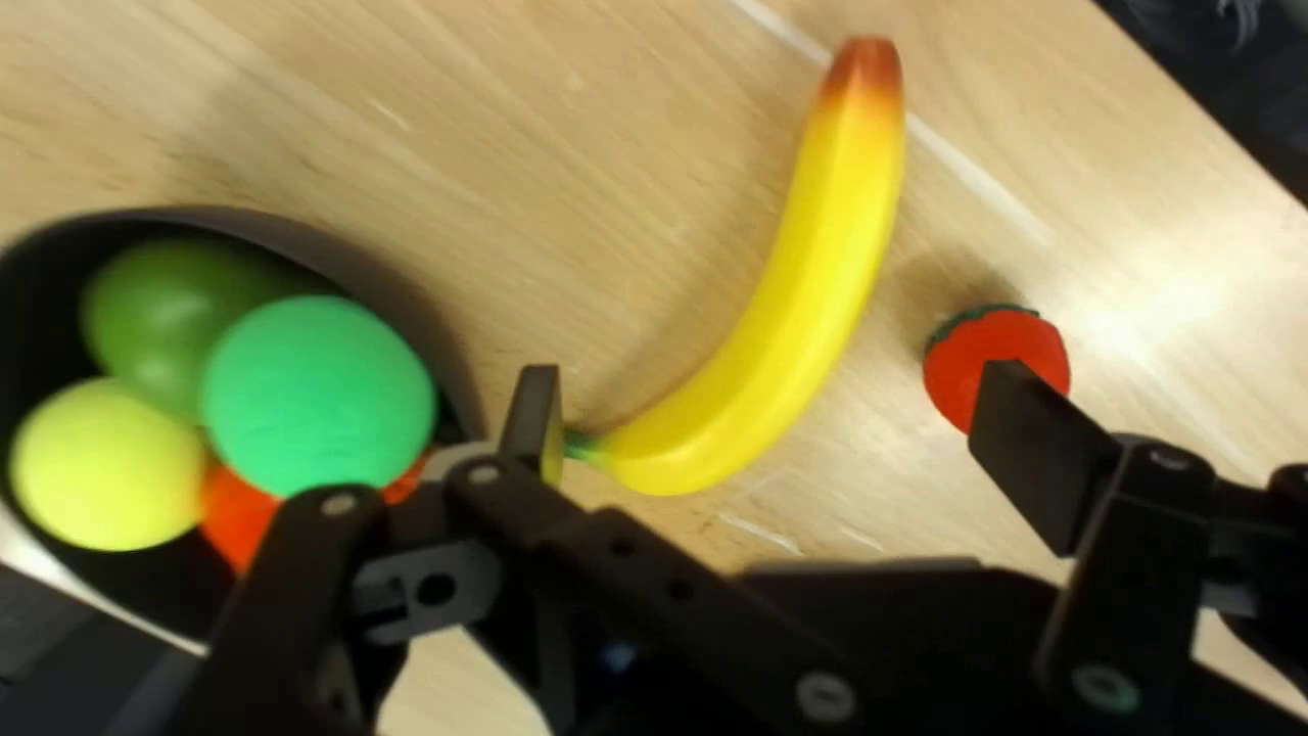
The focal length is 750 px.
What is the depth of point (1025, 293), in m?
0.26
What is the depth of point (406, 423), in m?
0.21
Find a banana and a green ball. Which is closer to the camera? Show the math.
Banana: at (715, 422), depth ≈ 25.6 cm
Green ball: at (320, 392), depth ≈ 19.2 cm
Depths: 19.2 < 25.6
Answer: green ball
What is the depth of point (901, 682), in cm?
7.6
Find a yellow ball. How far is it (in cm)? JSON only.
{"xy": [106, 461], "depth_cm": 23.7}
